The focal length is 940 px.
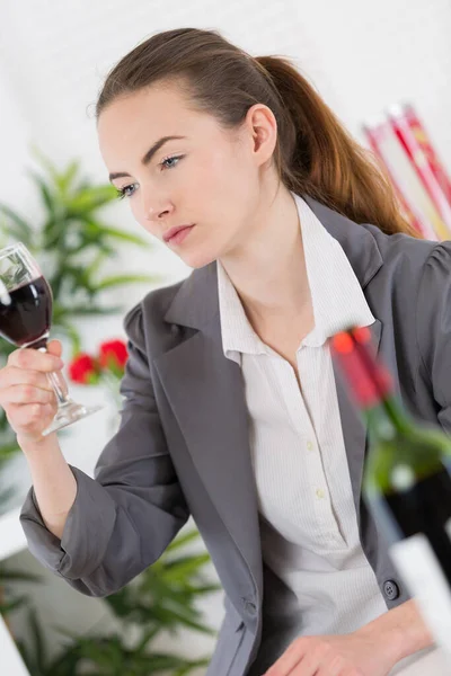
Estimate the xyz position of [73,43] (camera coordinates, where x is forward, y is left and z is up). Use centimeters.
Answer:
(363, 59, 114)

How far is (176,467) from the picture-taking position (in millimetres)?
1817

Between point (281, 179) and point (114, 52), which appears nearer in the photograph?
point (281, 179)

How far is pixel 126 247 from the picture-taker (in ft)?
12.0

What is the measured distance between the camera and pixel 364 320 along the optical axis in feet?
5.26

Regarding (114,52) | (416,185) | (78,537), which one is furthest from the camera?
(114,52)

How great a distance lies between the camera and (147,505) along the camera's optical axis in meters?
1.79

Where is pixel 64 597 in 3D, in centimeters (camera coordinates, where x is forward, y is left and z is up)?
(332, 57, -92)

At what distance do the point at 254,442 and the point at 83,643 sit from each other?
66.2 inches

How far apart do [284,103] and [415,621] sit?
107 cm

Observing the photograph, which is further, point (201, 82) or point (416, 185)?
point (416, 185)

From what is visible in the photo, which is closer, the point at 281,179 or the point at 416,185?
the point at 281,179

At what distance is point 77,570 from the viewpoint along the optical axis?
1.60 metres

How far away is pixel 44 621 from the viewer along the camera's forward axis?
3.28 metres

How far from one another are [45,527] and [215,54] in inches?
35.5

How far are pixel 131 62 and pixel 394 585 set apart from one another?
1017 mm

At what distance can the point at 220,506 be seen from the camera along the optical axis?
1.72 metres

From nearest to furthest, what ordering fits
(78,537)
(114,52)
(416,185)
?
(78,537)
(416,185)
(114,52)

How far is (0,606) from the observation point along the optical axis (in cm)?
302

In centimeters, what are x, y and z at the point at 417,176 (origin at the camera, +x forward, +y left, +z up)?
(304, -62, 52)

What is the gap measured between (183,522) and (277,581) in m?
0.25

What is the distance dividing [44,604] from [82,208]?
1.42 meters

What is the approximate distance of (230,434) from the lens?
174cm
